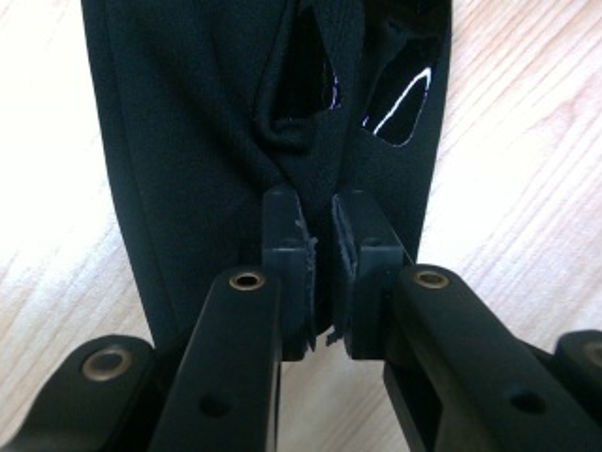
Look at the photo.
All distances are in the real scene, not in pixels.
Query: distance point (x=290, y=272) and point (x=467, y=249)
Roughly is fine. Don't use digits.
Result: six centimetres
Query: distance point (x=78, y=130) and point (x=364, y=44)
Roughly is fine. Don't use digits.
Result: eight centimetres
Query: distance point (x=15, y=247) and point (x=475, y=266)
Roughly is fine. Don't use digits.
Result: thirteen centimetres
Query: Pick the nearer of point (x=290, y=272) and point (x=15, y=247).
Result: point (x=290, y=272)
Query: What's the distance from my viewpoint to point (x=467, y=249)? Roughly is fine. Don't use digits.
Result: twelve centimetres
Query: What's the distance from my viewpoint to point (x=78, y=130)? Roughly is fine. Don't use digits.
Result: eleven centimetres
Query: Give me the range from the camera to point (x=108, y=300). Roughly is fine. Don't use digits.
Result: eleven centimetres
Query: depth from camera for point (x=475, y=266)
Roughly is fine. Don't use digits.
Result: twelve centimetres
